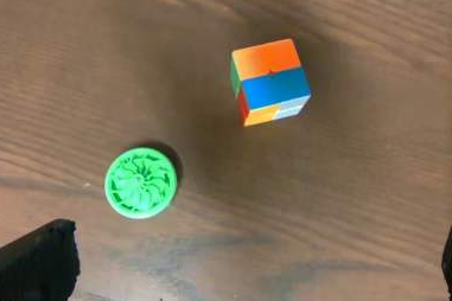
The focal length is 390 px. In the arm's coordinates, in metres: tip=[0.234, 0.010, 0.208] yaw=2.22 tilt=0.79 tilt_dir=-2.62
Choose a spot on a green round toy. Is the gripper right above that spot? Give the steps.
Green round toy: pixel (140, 179)
Spot straight below the gripper: (219, 237)
Error right in the picture ≈ -0.060 m
Error up in the picture ≈ 0.040 m
Picture right, in the arm's axes = (cos(yaw), sin(yaw)) = (cos(2.22), sin(2.22)) = (-0.605, 0.797)
Picture up, in the arm's axes = (-sin(yaw), cos(yaw)) = (-0.797, -0.605)
Move = error right · picture right + error up · picture up = -0.060 · (-0.605, 0.797) + 0.040 · (-0.797, -0.605) = (0.004, -0.072) m
Goal = tip + move = (0.234, 0.010) + (0.004, -0.072) = (0.238, -0.062) m
Length of the move = √(0.004² + (-0.072)²) = 0.072 m
Lined up (within 0.02 m)? 0.072 ≥ 0.02, so no
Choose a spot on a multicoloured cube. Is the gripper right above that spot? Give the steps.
Multicoloured cube: pixel (272, 91)
Spot straight below the gripper: (219, 237)
Error right in the picture ≈ 0.033 m
Error up in the picture ≈ 0.103 m
Picture right, in the arm's axes = (cos(yaw), sin(yaw)) = (cos(2.22), sin(2.22)) = (-0.605, 0.797)
Picture up, in the arm's axes = (-sin(yaw), cos(yaw)) = (-0.797, -0.605)
Move = error right · picture right + error up · picture up = 0.033 · (-0.605, 0.797) + 0.103 · (-0.797, -0.605) = (-0.102, -0.036) m
Goal = tip + move = (0.234, 0.010) + (-0.102, -0.036) = (0.132, -0.026) m
Length of the move = √((-0.102)² + (-0.036)²) = 0.108 m
Lined up (within 0.02 m)? 0.108 ≥ 0.02, so no
